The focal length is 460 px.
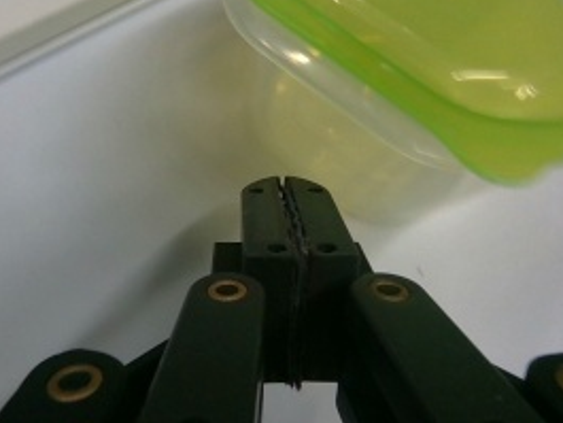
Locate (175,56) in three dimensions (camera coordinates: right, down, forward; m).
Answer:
(-0.036, -0.053, 0.153)

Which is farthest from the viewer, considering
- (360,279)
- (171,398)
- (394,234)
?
(394,234)

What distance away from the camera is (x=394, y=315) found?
70 millimetres

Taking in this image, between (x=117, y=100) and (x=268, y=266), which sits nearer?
(x=268, y=266)

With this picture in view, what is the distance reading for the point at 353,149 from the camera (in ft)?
0.466

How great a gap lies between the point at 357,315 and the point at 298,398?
46 mm

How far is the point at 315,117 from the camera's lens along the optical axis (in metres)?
0.147

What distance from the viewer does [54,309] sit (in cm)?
10.9

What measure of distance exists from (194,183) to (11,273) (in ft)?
0.176

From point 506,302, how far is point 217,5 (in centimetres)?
13.8

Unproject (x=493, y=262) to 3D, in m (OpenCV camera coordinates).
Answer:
(0.062, 0.015, 0.142)

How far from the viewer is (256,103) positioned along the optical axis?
0.148m

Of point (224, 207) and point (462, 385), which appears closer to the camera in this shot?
point (462, 385)

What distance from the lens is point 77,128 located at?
0.437 ft

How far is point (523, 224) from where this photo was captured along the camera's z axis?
15.1 centimetres

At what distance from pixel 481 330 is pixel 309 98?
0.085 metres

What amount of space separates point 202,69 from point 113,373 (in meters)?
0.118

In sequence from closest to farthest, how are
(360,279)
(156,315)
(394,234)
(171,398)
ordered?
(171,398) < (360,279) < (156,315) < (394,234)

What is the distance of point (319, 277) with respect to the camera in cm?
8.0

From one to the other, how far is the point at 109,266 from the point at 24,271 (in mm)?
21

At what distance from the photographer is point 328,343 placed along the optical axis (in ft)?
0.270

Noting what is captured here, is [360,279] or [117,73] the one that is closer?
[360,279]

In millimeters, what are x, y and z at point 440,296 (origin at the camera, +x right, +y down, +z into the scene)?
(44, 24, 133)
